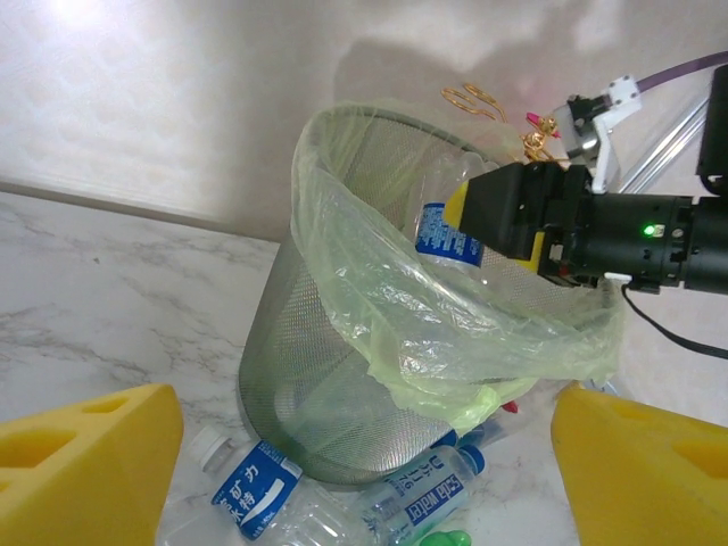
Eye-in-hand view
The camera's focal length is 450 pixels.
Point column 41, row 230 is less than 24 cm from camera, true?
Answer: No.
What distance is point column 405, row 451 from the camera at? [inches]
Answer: 14.9 in, roughly.
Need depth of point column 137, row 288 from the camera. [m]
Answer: Maybe 0.496 m.
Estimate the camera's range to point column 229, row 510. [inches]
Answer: It's about 13.3 in away.
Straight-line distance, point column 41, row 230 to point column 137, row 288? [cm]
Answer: I'd say 12.6 cm.
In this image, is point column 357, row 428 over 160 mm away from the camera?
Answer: Yes.
